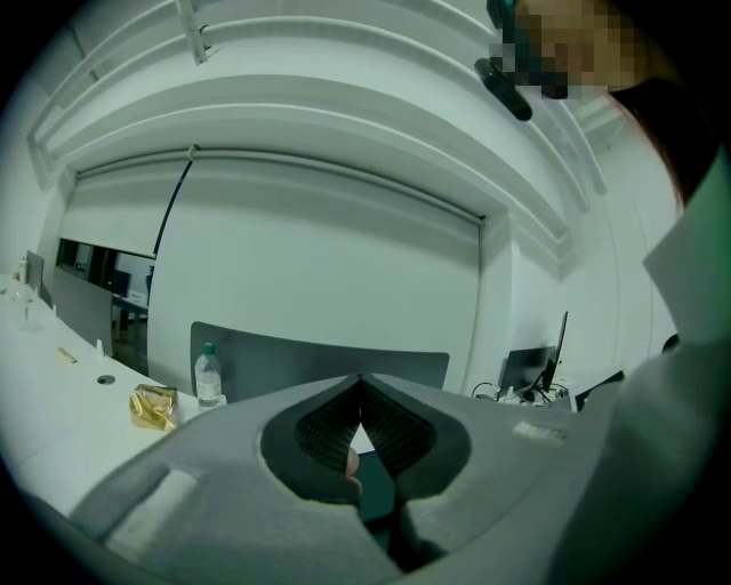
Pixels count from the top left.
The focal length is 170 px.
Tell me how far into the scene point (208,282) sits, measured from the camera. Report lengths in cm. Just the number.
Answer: 59.8
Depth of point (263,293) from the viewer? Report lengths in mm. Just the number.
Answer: 661
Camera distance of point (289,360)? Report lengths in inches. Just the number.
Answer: 16.7
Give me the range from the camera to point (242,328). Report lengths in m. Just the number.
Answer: 0.630
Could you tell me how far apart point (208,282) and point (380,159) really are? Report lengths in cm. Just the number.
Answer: 96.8
